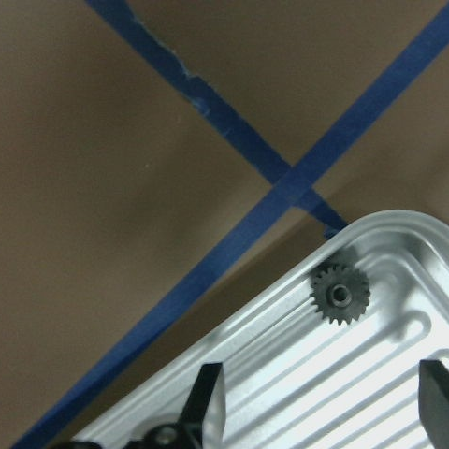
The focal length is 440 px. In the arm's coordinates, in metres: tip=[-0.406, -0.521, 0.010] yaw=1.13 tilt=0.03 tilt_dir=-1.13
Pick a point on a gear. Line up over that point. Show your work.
Gear: pixel (340, 287)
Spot straight below the gripper: (318, 364)
Offset right in the image ~ 0.008 m
Offset up in the image ~ 0.035 m
Image right, in the arm's axes = (cos(yaw), sin(yaw)) = (cos(1.13), sin(1.13)) = (0.427, 0.904)
Image up, in the arm's axes = (-sin(yaw), cos(yaw)) = (-0.904, 0.427)
Move = offset right * image right + offset up * image up = 0.008 * (0.427, 0.904) + 0.035 * (-0.904, 0.427) = (-0.028, 0.022) m
New position = tip + move = (-0.406, -0.521) + (-0.028, 0.022) = (-0.434, -0.499) m
Length of the move = sqrt((-0.028)**2 + 0.022**2) = 0.036 m
Lined up already (within 0.02 m)? 0.036 >= 0.02, so no
